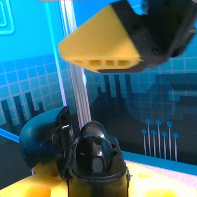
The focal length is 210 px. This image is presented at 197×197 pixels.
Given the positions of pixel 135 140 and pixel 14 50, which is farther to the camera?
pixel 135 140

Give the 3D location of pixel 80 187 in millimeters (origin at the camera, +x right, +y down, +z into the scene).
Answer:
(-6, 27, 63)

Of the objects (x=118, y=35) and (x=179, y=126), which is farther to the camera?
(x=179, y=126)

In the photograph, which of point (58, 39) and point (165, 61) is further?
point (58, 39)

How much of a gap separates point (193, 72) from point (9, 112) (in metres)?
0.549

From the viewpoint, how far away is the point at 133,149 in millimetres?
794

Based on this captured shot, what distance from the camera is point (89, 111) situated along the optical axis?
0.860 meters

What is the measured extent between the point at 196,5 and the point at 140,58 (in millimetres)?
55

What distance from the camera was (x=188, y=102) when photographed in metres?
0.627

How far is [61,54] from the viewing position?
158 millimetres

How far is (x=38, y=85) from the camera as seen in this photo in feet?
2.278

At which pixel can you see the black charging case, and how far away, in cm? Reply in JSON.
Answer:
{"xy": [96, 186], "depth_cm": 6.2}

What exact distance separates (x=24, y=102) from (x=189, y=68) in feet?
1.673

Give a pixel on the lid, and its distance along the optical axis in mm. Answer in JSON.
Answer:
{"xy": [45, 140], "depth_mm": 68}

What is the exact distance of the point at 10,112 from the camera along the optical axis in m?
0.614

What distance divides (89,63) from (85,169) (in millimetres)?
109

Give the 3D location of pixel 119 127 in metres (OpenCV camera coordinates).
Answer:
(0.079, 0.112, 0.804)

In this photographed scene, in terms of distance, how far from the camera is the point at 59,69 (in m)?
0.768

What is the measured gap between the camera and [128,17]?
0.169m
